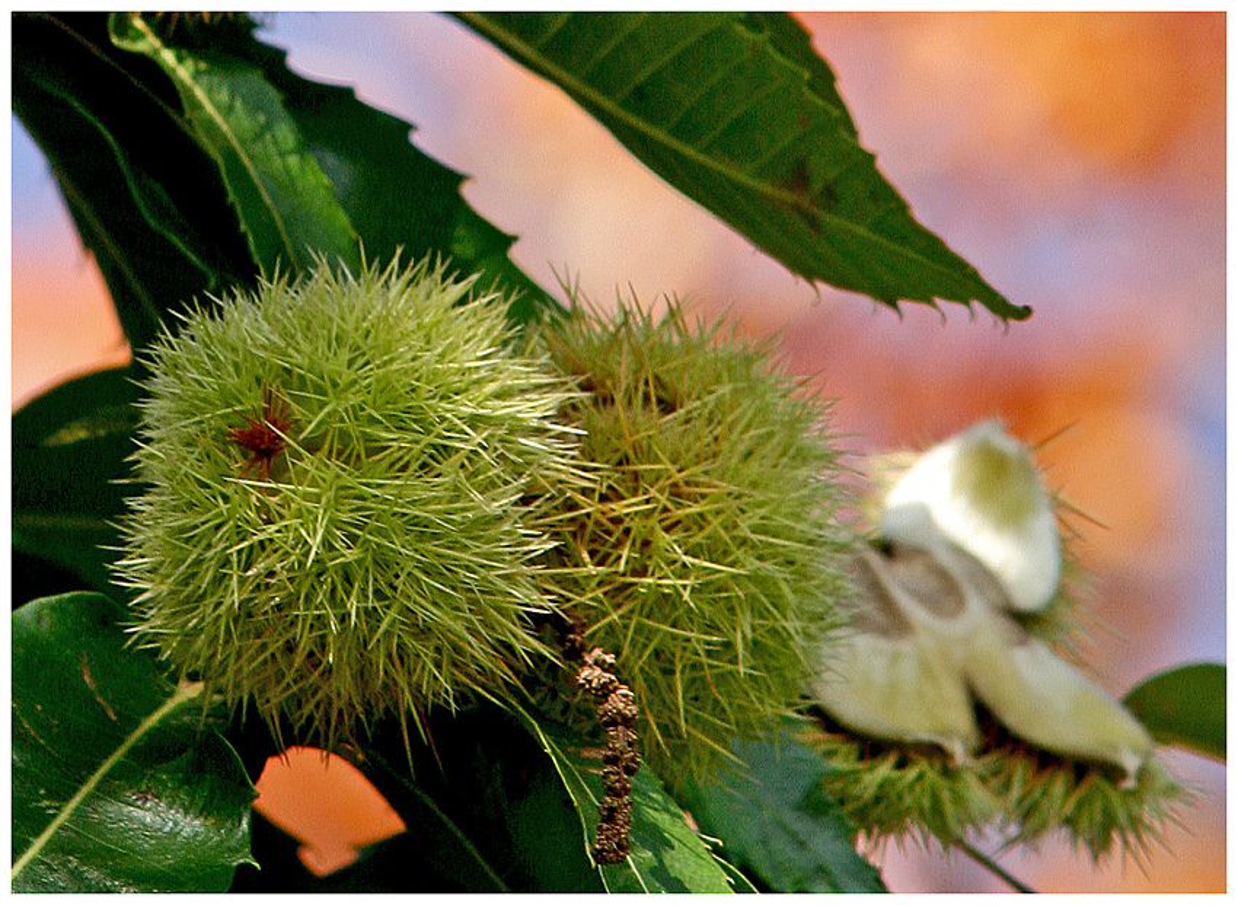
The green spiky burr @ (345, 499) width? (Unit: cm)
5.7 centimeters.
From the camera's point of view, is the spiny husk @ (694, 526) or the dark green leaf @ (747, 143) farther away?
The dark green leaf.
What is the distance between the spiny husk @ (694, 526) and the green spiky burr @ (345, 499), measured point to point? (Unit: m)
0.046 meters.
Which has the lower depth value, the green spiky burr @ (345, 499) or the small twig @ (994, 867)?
The green spiky burr.
